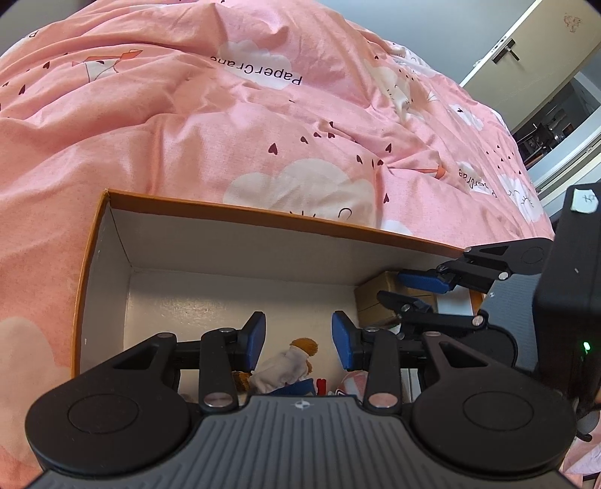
Tell me the distance from the camera to the spot at pixel (422, 306). 6.9 inches
Please estimate how far the spot at pixel (254, 225) lies from the spot at pixel (342, 12). 72.5 inches
From where this photo was taken, how far away is the spot at pixel (151, 156)? 8.8 inches
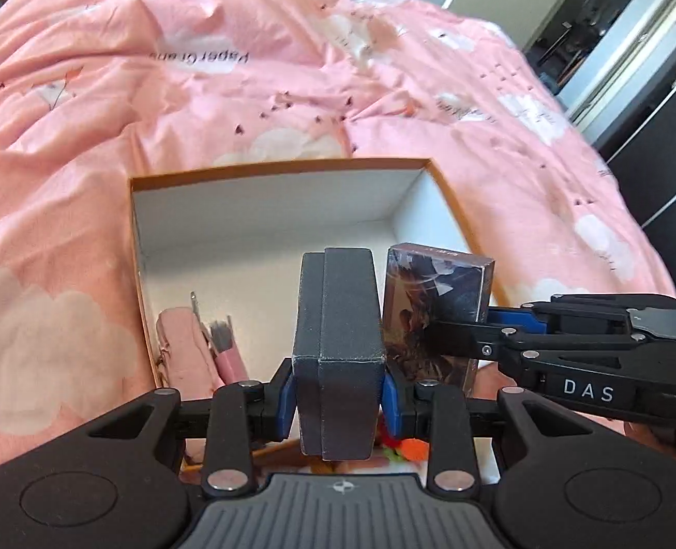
Tell me the distance from the camera to the spot at pixel (366, 165). 14.0 inches
Please estimate how far the spot at pixel (228, 476) lies from the spot at pixel (505, 204). 18.0 inches
From where this photo was taken, how far away is the spot at pixel (534, 430)? 2.7 inches
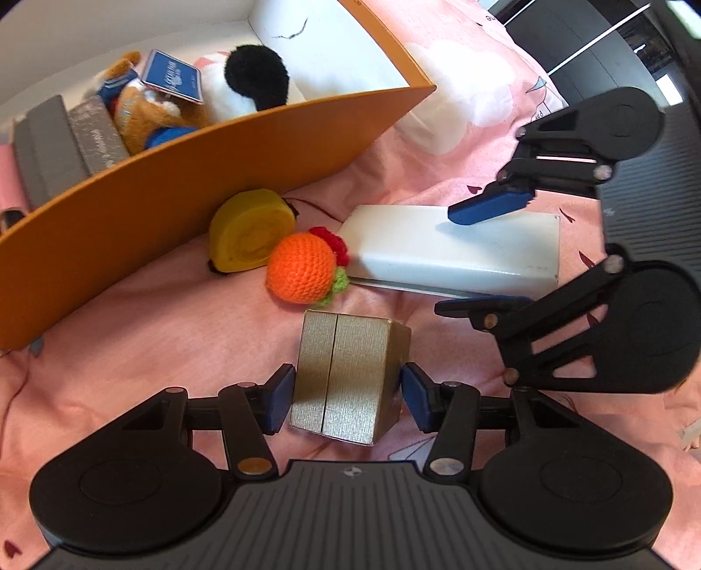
Tell me the distance from the camera to the spot at pixel (264, 240). 7.3 inches
Please estimate how far the spot at pixel (489, 74) lies from the spot at pixel (151, 254). 11.9 inches
From where this photo was taken, how far away is the spot at pixel (231, 275)? 7.5 inches
